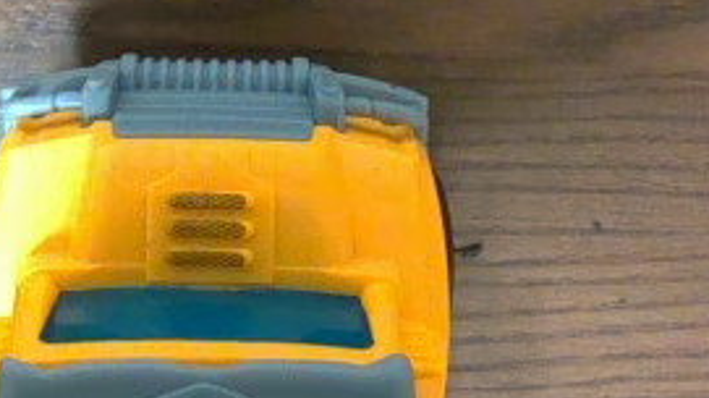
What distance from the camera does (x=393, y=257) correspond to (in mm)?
98

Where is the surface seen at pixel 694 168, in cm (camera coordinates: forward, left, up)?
(14.7, -5.3, 0.5)

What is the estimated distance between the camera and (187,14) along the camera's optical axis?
0.127 m

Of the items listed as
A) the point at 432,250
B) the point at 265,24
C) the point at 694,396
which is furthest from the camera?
the point at 694,396

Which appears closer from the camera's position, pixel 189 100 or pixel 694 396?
pixel 189 100

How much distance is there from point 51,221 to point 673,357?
0.111 metres

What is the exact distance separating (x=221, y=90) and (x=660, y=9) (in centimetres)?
7.4

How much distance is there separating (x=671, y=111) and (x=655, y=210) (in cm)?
1.6

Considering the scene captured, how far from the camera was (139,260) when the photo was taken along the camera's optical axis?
9.1 centimetres

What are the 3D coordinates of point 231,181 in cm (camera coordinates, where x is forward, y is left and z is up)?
(9.4, 1.4, 0.2)

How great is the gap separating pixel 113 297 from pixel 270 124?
0.027 metres

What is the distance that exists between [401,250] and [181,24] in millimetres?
53

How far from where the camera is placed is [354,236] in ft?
0.315

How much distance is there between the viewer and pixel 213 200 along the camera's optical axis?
0.304 feet

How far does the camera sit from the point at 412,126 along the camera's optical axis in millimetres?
110

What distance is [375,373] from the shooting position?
0.084 m

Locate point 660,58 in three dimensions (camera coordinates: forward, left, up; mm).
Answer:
(142, -46, 22)

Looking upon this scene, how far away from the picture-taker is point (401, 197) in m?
0.102

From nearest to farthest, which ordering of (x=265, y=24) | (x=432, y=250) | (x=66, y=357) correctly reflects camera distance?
(x=66, y=357)
(x=432, y=250)
(x=265, y=24)

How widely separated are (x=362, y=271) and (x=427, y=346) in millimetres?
12

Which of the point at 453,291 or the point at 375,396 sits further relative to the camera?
the point at 453,291

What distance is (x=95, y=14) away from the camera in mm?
125
